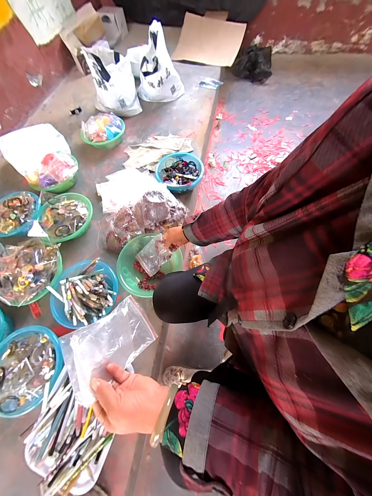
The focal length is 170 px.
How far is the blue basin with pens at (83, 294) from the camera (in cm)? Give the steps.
Opposite edges: (84, 260), (83, 326)
Physical size ≈ 22.4 cm
Size in pixels = √((84 - 83)² + (326 - 260)²) = 66 px
Depth = focal length · physical size / size in pixels = 170 · 22.4 / 66 = 57.7 cm
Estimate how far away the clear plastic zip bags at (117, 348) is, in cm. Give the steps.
Opposite edges: (69, 377), (152, 325)
Physical size ≈ 19.2 cm
Size in pixels = √((152 - 69)² + (377 - 325)²) = 98 px
Depth = focal length · physical size / size in pixels = 170 · 19.2 / 98 = 33.3 cm
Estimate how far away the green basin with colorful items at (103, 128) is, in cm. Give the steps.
Opposite edges: (80, 131), (124, 131)
Physical size ≈ 24.7 cm
Size in pixels = 124 - 80 = 44 px
Depth = focal length · physical size / size in pixels = 170 · 24.7 / 44 = 95.4 cm
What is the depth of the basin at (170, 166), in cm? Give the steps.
Opposite edges: (154, 172), (204, 172)
Physical size ≈ 24.0 cm
Size in pixels = 204 - 154 = 50 px
Depth = focal length · physical size / size in pixels = 170 · 24.0 / 50 = 81.6 cm
